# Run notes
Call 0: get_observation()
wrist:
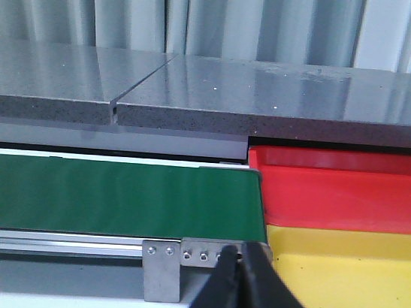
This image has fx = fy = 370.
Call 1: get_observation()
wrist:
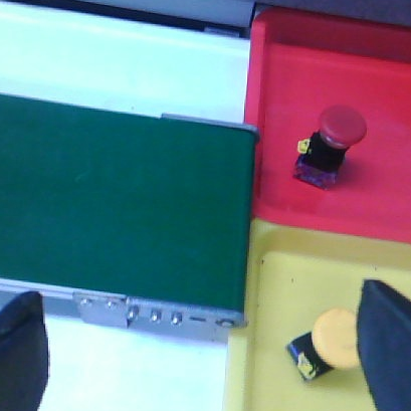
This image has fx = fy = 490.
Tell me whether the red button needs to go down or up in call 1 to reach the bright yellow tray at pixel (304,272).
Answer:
down
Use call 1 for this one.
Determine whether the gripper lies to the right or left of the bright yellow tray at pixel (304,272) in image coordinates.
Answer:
left
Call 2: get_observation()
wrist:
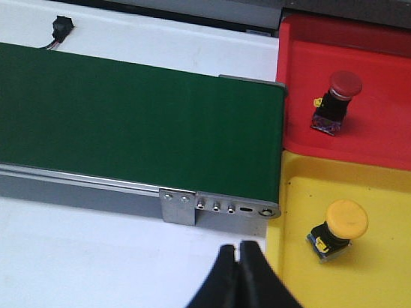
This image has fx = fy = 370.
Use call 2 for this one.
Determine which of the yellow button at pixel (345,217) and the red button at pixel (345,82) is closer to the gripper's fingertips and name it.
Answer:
the yellow button
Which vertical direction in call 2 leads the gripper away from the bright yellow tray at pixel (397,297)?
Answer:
up
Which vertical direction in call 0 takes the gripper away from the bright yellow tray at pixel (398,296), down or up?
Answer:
up
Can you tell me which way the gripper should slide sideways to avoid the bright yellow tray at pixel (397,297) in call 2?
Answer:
left
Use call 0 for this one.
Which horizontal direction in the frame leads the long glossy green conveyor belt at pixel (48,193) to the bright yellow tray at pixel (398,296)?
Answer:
right
